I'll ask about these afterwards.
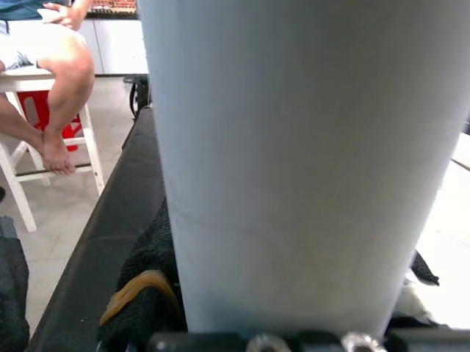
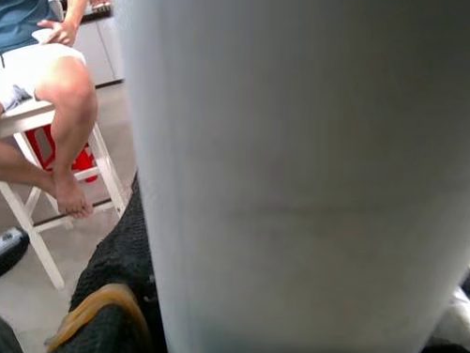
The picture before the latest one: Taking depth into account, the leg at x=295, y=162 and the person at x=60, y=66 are 106.5 cm apart.
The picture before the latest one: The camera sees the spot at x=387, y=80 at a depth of 4.4 cm.
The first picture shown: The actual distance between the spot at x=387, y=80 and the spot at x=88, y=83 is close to 108.4 cm.
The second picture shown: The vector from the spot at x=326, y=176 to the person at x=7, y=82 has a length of 117.7 cm.
